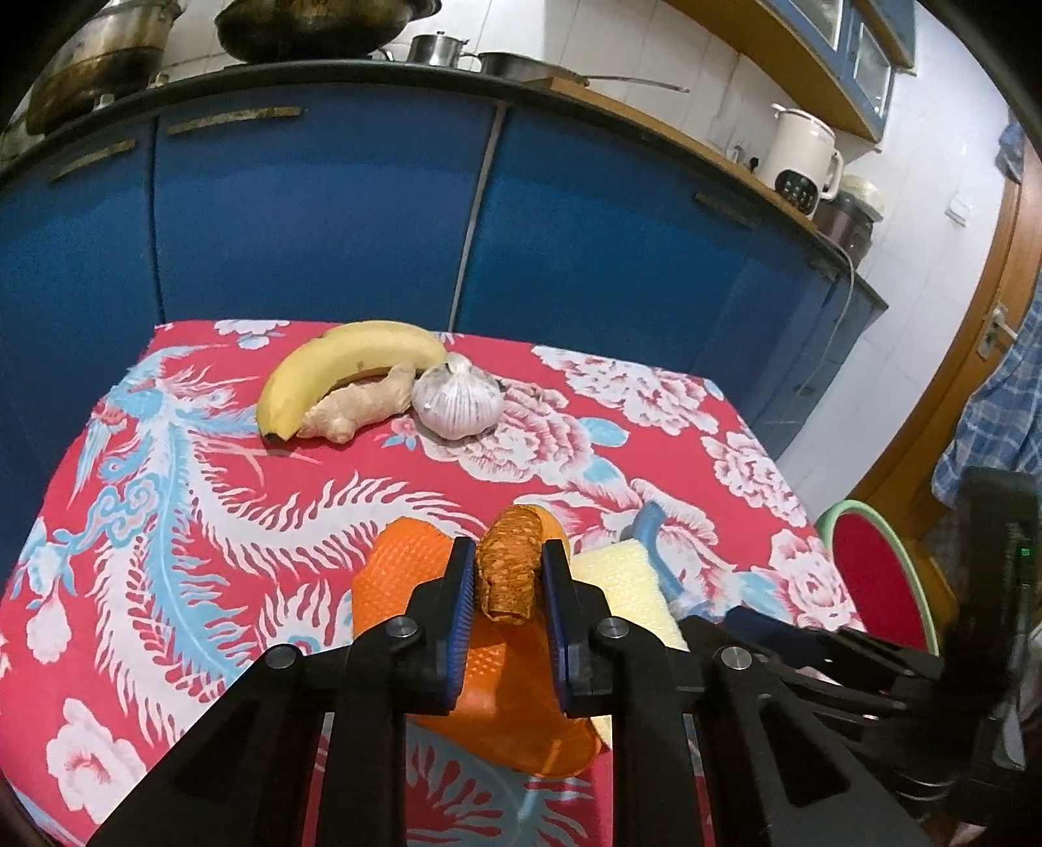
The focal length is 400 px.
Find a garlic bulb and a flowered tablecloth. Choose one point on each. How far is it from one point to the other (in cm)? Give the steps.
Garlic bulb: pixel (460, 404), depth ≈ 22.5 cm
Flowered tablecloth: pixel (196, 522), depth ≈ 15.2 cm
Offset in the image plane ≈ 14.2 cm
Depth offset = 22.5 − 15.2 = 7.3 cm
Distance = √(offset in the image plane² + depth offset²) = √(14.2² + 7.3²) = 16.0 cm
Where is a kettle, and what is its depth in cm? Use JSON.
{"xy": [802, 160], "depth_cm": 53.8}
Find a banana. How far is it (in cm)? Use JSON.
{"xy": [339, 365], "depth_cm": 23.3}
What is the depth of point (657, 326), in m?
0.61
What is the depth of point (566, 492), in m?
0.23
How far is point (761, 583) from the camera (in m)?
0.21
